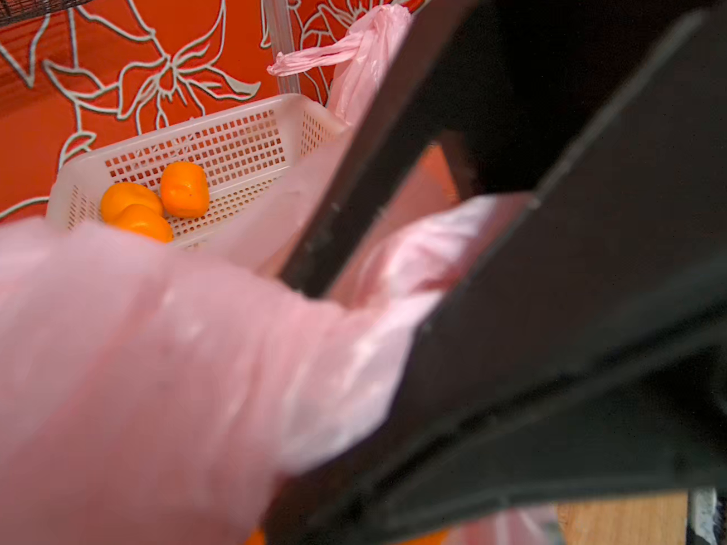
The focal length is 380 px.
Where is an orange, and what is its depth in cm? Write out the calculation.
Location: (185, 190)
Endpoints: (185, 161), (185, 217)
Span in the image = 217 - 161 = 56 px
Real span ~ 7.1 cm
Distance from the camera = focal length * real span / span in the image = 380 * 7.1 / 56 = 48.2 cm
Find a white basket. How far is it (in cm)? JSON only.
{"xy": [245, 143], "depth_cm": 58.2}
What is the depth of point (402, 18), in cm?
46.6
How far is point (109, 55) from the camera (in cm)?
55.9
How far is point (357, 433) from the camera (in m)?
0.062
